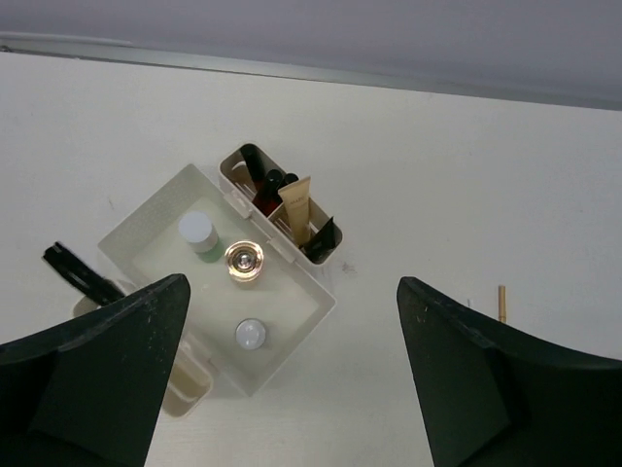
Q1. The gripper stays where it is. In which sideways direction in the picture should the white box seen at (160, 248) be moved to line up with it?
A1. right

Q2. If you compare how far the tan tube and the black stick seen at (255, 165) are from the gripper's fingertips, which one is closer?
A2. tan tube

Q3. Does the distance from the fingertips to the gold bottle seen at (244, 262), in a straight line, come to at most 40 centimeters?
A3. yes

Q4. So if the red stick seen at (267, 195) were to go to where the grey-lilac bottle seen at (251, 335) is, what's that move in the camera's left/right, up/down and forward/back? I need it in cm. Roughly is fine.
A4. 1 to the left, 12 down, 0 back

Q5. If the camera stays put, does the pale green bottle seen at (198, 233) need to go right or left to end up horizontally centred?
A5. right

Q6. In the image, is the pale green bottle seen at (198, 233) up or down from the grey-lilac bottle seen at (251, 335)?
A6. up

